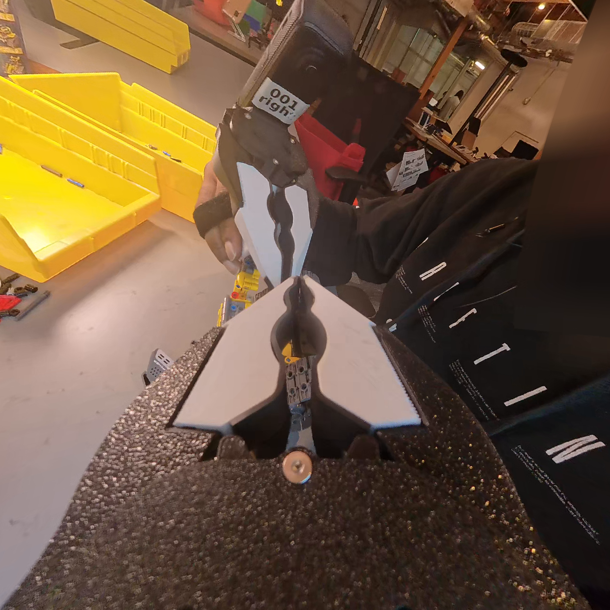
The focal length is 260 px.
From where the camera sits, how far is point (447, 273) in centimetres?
30.9

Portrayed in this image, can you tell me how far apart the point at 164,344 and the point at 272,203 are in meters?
0.221

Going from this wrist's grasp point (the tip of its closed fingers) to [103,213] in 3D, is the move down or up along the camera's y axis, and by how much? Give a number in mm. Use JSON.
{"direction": "up", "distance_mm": 129}

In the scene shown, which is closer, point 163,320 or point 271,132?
point 271,132

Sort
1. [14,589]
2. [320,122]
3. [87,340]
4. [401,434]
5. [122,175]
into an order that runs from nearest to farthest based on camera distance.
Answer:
[401,434]
[14,589]
[87,340]
[122,175]
[320,122]

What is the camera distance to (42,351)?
259 mm

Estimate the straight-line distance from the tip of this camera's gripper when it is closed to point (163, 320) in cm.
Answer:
26.1

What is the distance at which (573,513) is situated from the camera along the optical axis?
18.9 centimetres

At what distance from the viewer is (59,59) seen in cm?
53.2

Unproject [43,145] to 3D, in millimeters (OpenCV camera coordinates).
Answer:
(-398, -242, 389)

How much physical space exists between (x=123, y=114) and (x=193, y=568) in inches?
30.00

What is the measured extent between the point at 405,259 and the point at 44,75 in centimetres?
61.8

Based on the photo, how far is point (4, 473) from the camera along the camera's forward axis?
19.9 cm

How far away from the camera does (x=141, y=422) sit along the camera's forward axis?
64 mm

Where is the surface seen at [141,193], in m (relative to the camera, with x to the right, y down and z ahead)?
(-0.260, -0.176, 0.407)

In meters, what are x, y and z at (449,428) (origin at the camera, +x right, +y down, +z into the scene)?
(0.036, 0.030, 0.063)

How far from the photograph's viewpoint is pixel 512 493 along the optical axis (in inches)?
2.08

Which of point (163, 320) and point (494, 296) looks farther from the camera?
point (163, 320)

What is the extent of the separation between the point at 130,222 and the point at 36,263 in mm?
130

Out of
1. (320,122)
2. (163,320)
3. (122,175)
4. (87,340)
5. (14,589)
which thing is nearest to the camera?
(14,589)

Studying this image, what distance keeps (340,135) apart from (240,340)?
147.1 centimetres

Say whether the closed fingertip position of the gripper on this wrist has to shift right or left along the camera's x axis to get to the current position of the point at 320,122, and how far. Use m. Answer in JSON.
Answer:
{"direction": "right", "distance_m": 0.077}

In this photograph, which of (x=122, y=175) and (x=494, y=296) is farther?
(x=122, y=175)

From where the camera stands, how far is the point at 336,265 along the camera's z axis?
450mm

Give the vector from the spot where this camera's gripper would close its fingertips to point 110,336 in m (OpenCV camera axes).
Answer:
(-0.224, 0.050, 0.142)

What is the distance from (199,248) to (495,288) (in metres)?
0.425

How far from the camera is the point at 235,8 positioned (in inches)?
89.92
